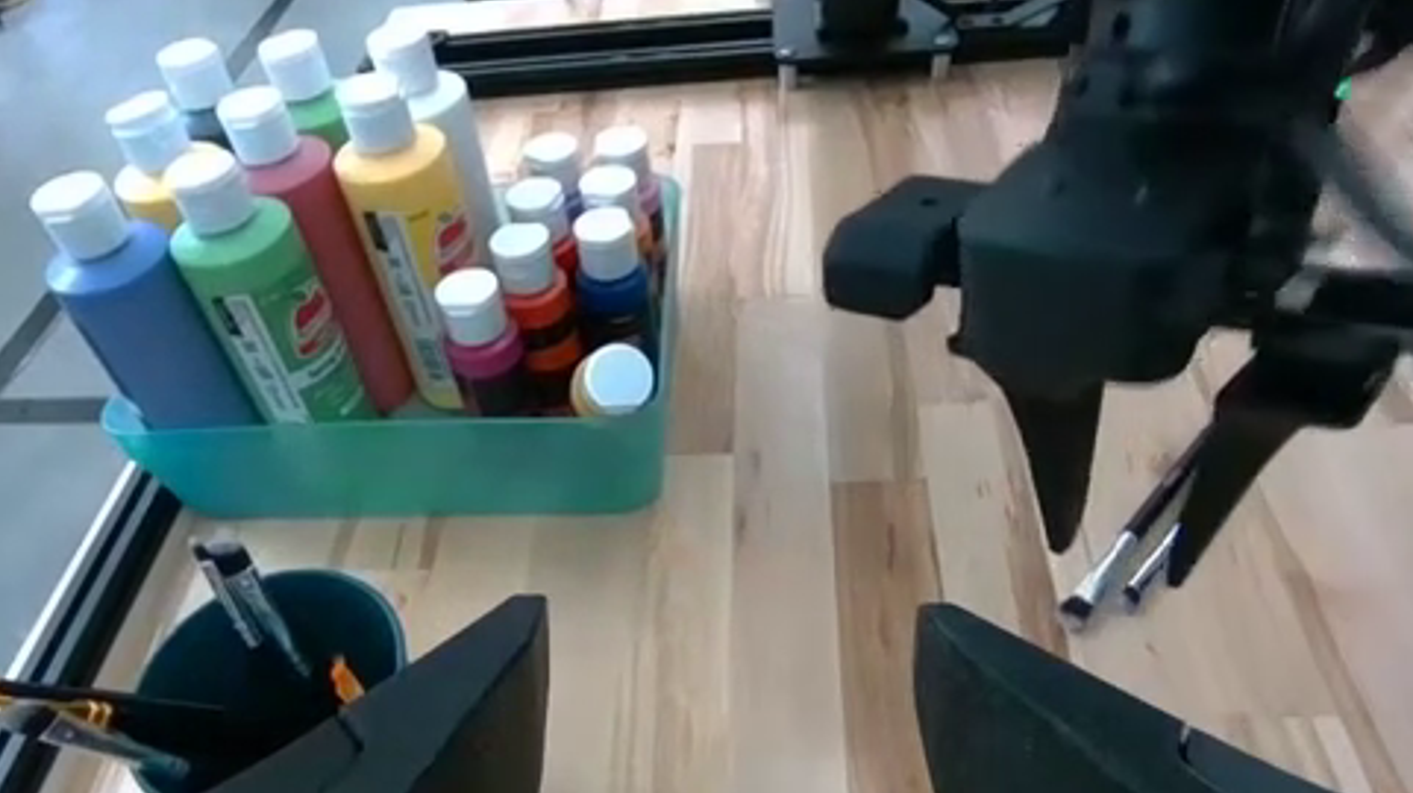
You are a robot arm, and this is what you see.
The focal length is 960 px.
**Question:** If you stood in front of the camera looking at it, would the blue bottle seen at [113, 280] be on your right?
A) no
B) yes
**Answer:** B) yes

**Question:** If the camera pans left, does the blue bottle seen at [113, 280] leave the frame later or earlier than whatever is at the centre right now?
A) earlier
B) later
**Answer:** B) later

